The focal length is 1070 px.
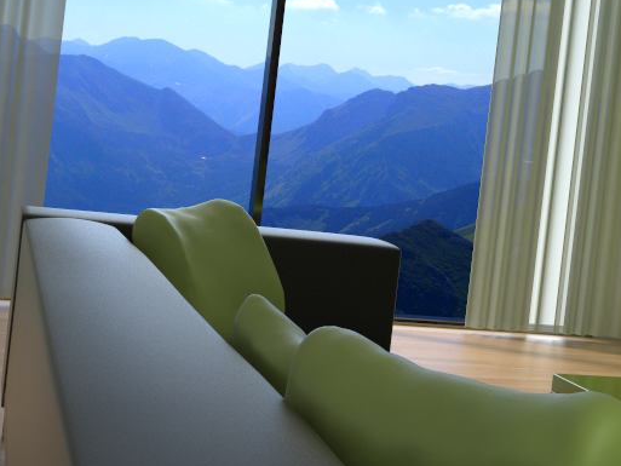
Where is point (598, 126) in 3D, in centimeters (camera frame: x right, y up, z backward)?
(149, 55, -555)

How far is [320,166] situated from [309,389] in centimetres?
1047

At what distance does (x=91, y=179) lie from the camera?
1105cm

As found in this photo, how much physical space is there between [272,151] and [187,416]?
10.6 metres

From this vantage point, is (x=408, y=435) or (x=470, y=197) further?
(x=470, y=197)

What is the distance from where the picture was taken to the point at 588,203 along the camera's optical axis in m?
5.59

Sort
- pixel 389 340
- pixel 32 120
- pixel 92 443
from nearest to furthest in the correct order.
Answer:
1. pixel 92 443
2. pixel 389 340
3. pixel 32 120

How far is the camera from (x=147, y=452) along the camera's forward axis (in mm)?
889

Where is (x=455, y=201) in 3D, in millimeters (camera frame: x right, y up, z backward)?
(1541, 338, -11415)

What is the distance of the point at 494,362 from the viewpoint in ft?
15.7

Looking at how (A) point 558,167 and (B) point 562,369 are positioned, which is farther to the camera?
(A) point 558,167

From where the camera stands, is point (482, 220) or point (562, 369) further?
point (482, 220)

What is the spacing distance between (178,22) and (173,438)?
10561 millimetres

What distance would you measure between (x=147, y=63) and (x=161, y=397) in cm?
1035

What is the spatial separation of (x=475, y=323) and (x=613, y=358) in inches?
26.9

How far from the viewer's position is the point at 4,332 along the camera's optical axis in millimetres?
4227

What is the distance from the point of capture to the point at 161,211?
2537 millimetres

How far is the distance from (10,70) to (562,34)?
2.72 meters

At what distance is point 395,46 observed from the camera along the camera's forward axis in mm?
11385

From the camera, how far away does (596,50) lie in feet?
17.9

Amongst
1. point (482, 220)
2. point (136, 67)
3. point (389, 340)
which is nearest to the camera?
point (389, 340)

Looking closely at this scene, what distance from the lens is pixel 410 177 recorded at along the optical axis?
1148 cm

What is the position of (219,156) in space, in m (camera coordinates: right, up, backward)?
(-0.97, 0.81, -11.40)
